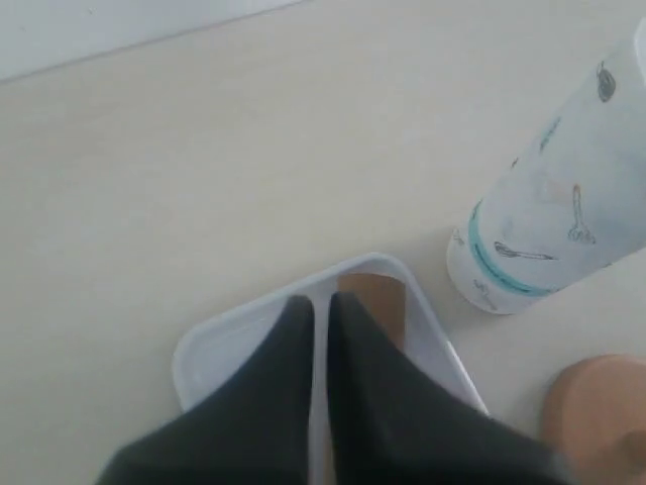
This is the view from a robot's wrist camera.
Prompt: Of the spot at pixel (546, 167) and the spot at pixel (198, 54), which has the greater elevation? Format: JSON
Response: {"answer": "spot at pixel (546, 167)"}

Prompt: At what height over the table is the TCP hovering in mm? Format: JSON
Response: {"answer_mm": 259}

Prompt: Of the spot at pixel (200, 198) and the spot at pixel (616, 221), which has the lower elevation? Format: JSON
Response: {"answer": "spot at pixel (200, 198)"}

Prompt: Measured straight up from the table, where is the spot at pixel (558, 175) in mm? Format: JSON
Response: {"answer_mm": 179}

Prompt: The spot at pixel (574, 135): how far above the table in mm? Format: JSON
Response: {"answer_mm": 200}

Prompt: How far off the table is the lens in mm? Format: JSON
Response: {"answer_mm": 381}

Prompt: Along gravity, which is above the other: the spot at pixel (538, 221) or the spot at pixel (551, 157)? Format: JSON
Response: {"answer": "spot at pixel (551, 157)"}

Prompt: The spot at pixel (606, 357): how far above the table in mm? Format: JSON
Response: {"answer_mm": 17}

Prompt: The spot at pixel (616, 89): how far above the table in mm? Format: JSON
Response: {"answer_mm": 233}

